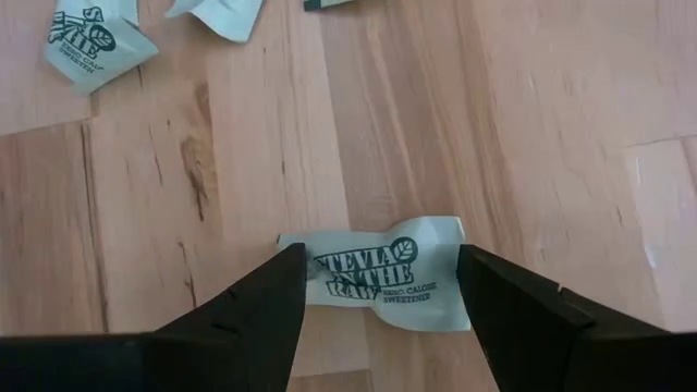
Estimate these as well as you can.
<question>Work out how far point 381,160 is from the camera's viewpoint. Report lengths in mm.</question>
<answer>123</answer>
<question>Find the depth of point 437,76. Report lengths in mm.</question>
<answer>123</answer>
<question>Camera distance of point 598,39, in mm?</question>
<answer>118</answer>
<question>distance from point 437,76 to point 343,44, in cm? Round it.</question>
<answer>4</answer>
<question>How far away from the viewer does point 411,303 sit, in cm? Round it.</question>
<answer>12</answer>
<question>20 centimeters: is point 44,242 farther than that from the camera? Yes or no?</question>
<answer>No</answer>
